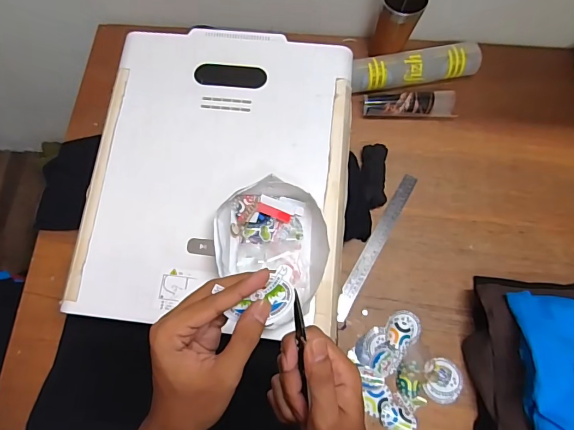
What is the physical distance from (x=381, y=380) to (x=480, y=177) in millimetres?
446

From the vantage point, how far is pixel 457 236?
80.1 centimetres

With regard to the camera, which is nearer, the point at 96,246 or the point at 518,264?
the point at 96,246

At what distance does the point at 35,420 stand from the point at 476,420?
2.437 feet

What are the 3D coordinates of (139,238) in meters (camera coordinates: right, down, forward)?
(-0.225, 0.037, 0.574)

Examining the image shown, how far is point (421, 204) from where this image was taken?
2.683 ft

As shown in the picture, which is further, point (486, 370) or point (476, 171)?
point (476, 171)

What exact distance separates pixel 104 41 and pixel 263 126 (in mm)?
534

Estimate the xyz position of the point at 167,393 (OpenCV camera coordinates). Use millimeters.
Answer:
(-91, 135, 282)

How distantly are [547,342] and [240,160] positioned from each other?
532 mm

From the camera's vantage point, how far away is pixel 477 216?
0.823m

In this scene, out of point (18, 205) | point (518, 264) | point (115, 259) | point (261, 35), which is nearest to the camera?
point (115, 259)

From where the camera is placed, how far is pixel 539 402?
0.603 m

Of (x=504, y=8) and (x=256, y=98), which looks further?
(x=504, y=8)

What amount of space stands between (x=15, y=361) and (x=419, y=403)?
2.324 feet

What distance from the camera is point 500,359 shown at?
66.5 cm

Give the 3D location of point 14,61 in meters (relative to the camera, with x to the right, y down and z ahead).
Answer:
(-1.114, -0.625, 1.519)

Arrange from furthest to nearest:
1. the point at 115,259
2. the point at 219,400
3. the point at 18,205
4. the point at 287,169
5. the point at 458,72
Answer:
the point at 18,205, the point at 458,72, the point at 287,169, the point at 115,259, the point at 219,400

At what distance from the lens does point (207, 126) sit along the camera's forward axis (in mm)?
644

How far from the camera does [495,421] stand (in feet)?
2.140

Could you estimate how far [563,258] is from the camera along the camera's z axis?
79.6 centimetres

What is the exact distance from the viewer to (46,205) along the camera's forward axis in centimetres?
74.0

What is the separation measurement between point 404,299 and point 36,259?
27.46 inches
